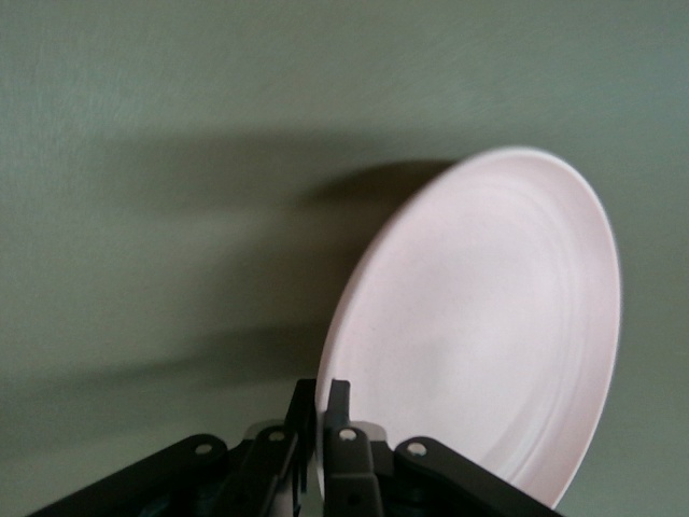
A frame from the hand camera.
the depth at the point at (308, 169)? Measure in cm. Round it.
18 centimeters

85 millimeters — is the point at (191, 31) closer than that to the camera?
no

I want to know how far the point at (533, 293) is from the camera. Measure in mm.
212 millimeters

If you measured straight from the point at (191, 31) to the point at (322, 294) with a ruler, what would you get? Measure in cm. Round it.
12 centimeters

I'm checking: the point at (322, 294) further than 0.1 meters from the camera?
yes

